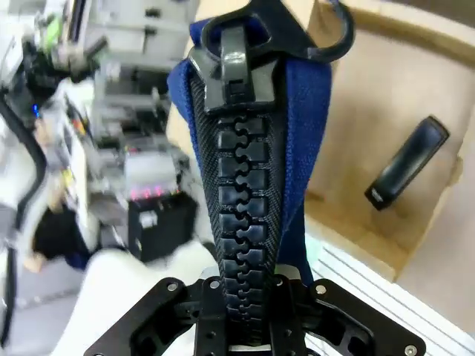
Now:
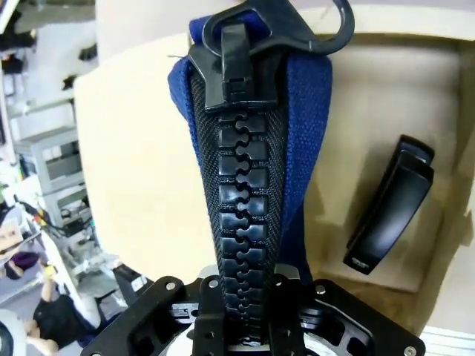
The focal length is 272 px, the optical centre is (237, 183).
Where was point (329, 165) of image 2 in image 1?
[374, 122]
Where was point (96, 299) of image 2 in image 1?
[100, 222]
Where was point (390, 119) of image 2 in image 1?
[425, 103]
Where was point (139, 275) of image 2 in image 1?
[150, 209]
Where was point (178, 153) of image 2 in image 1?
hidden
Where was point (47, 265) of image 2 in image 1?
[68, 173]
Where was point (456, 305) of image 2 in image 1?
[438, 279]
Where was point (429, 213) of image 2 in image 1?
[436, 181]
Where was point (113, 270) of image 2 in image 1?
[129, 202]
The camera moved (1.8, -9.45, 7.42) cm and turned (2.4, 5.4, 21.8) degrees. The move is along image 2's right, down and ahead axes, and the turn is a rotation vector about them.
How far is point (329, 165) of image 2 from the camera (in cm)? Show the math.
Same point in image 1: (374, 122)
Lens distortion: too large to triangulate
Depth ~ 23.1 cm
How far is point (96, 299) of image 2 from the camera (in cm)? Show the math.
Same point in image 1: (100, 222)
Lens distortion: too large to triangulate
Depth ~ 188.2 cm
